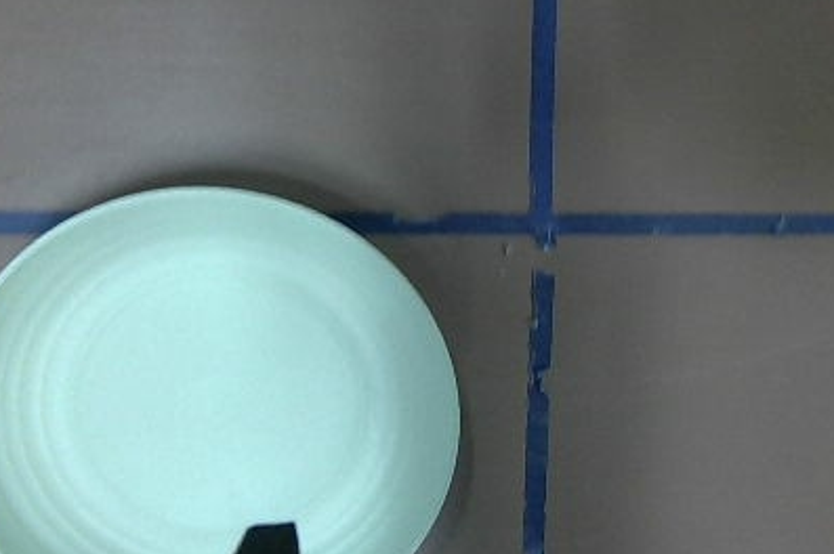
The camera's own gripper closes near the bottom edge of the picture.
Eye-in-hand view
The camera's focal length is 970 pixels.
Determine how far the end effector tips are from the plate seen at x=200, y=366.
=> 11.4 inches
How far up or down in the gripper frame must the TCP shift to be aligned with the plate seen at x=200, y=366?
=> down 1.7 inches
